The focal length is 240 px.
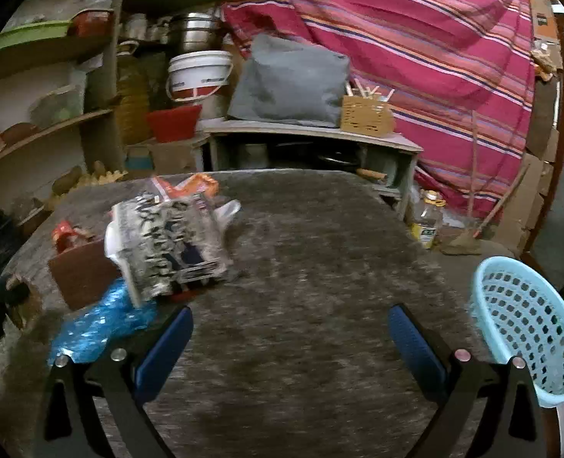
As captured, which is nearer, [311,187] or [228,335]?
[228,335]

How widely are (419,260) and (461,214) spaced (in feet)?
4.26

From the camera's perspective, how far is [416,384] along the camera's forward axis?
0.13 m

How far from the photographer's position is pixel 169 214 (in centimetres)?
19.5

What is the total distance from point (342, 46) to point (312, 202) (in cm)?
95.2

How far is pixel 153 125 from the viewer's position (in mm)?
744

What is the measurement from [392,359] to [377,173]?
654 millimetres

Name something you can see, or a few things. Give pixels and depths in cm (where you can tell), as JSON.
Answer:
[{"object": "printed bag", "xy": [169, 245], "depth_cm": 19.0}, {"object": "striped pink cloth", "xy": [423, 60], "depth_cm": 78.1}, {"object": "blue bag", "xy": [100, 325], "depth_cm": 13.0}, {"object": "light blue basket", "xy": [527, 325]}, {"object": "grey cushion", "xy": [289, 87], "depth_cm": 75.0}, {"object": "low cabinet", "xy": [308, 145], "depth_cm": 90.7}]

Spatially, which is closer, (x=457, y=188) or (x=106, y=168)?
(x=106, y=168)

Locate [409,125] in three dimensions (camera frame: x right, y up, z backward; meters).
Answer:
(0.627, 0.523, -0.976)

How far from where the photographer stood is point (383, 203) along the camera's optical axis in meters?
0.39

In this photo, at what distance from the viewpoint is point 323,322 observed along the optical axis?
0.624 feet

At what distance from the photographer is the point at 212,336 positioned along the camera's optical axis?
0.17 metres

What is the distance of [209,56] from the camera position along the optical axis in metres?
0.77

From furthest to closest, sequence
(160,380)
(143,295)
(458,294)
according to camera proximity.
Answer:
(458,294) > (143,295) > (160,380)

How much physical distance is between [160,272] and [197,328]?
5.8cm

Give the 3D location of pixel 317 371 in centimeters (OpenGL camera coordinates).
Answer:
(2.6, -10.5, -15.1)

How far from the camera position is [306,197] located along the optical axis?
0.40m
